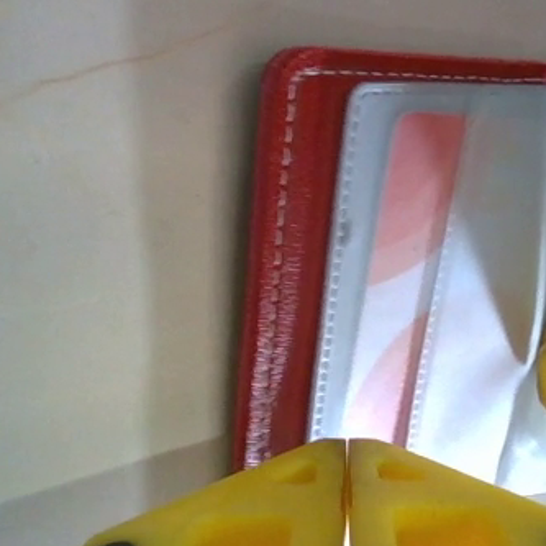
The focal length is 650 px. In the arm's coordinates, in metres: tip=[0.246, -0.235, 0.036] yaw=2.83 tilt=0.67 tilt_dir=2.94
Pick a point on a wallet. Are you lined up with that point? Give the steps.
Wallet: at (282, 251)
Spot straight below the gripper: (288, 418)
Offset right in the image ≈ 0.001 m
Offset up in the image ≈ 0.030 m
Image right, in the arm's axes = (cos(yaw), sin(yaw)) = (cos(2.83), sin(2.83)) = (-0.952, 0.307)
Image up, in the arm's axes = (-sin(yaw), cos(yaw)) = (-0.307, -0.952)
Move = offset right * image right + offset up * image up = 0.001 * (-0.952, 0.307) + 0.030 * (-0.307, -0.952) = (-0.010, -0.028) m
Goal = tip + move = (0.246, -0.235) + (-0.010, -0.028) = (0.236, -0.263) m
Length of the move = sqrt((-0.010)^2 + (-0.028)^2) = 0.030 m
Lined up (within 0.02 m)? 0.030 >= 0.02, so no
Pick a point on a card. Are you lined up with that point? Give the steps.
Card: at (397, 209)
Spot straight below the gripper: (288, 418)
Offset right in the image ≈ 0.022 m
Offset up in the image ≈ 0.031 m
Image right, in the arm's axes = (cos(yaw), sin(yaw)) = (cos(2.83), sin(2.83)) = (-0.952, 0.307)
Image up, in the arm's axes = (-sin(yaw), cos(yaw)) = (-0.307, -0.952)
Move = offset right * image right + offset up * image up = 0.022 * (-0.952, 0.307) + 0.031 * (-0.307, -0.952) = (-0.030, -0.023) m
Goal = tip + move = (0.246, -0.235) + (-0.030, -0.023) = (0.216, -0.258) m
Length of the move = sqrt((-0.030)^2 + (-0.023)^2) = 0.038 m
Lined up (within 0.02 m)? 0.038 >= 0.02, so no
